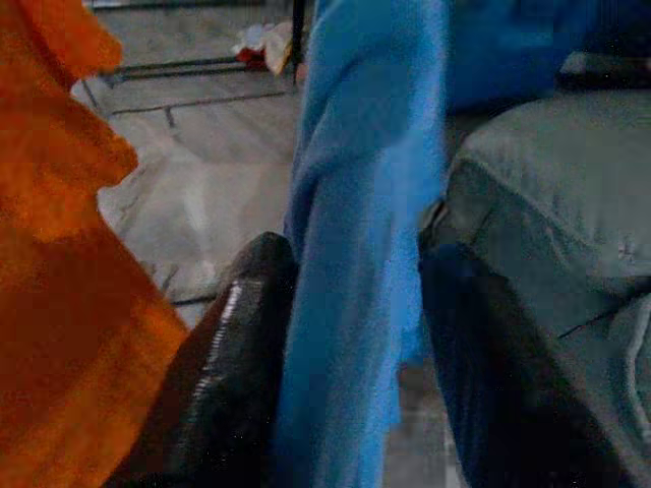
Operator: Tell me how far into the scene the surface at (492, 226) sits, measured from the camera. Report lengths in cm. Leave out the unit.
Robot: 42.4
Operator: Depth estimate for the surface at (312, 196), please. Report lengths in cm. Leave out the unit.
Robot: 7.0
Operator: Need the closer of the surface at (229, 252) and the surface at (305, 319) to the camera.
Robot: surface at (305, 319)
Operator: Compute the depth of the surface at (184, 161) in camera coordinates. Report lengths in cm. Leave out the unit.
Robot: 105.0
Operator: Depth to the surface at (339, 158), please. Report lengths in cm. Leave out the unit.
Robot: 6.7
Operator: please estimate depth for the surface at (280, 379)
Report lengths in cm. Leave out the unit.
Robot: 6.2
